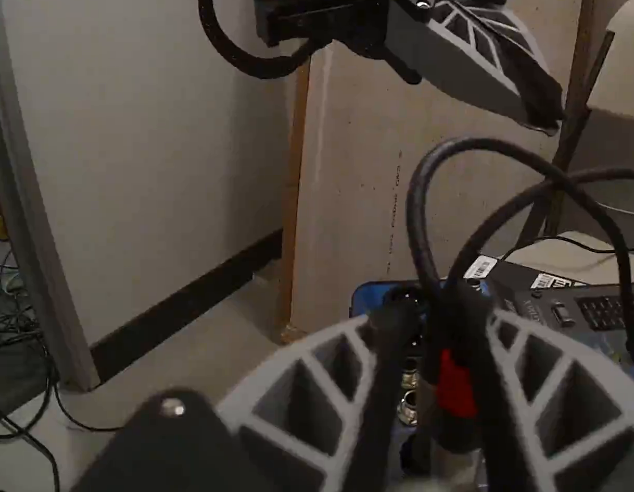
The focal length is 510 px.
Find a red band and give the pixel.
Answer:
(455, 382)

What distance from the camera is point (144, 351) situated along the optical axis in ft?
4.466

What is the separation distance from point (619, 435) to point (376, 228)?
1.093m

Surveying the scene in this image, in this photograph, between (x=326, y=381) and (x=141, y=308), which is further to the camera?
(x=141, y=308)

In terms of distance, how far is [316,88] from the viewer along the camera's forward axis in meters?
1.162

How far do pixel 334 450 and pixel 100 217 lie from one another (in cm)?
120.2

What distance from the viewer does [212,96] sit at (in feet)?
4.265

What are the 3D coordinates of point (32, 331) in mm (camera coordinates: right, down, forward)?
(-751, 230, 1406)

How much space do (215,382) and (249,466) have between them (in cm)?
125.1

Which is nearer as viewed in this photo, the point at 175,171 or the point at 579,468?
the point at 579,468

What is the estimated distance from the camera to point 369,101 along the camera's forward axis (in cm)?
109.4

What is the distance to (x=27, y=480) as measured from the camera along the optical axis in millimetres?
1040

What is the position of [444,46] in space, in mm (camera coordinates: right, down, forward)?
(47, -78, 186)

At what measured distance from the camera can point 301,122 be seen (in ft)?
3.915

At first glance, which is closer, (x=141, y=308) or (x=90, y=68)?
(x=90, y=68)

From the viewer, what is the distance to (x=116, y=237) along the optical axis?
4.009ft

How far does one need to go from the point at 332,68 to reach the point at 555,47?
1.661 feet

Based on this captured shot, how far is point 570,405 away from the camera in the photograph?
83 mm
